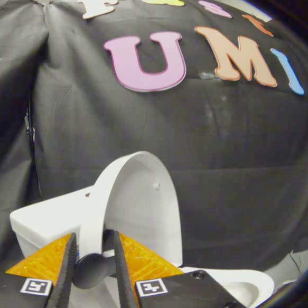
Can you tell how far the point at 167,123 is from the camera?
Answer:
59.0 centimetres.
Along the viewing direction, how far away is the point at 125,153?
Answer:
59.7 centimetres.
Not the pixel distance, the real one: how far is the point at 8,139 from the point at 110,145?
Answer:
37.5 centimetres.
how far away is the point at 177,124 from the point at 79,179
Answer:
42.5 centimetres.
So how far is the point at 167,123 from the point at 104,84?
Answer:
28.4 centimetres.
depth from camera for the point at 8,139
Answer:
44.2 centimetres.
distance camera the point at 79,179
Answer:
59.8 centimetres.
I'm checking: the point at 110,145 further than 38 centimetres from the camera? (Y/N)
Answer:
Y.
